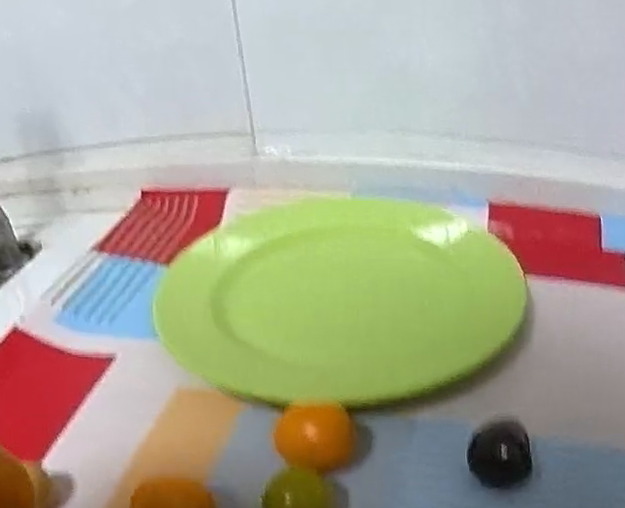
camera depth of the spot at pixel column 370, row 476 = 9.5 in
farther from camera (the spot at pixel column 434, row 330 vs the spot at pixel column 60, row 507) = The spot at pixel column 434, row 330
the spot at pixel column 509, row 166 depth from viewpoint = 16.8 in
the spot at pixel column 180, row 66 range from camera = 18.3 in
3D distance between the spot at pixel column 262, row 25 and the spot at pixel column 60, row 507 = 14.0 in
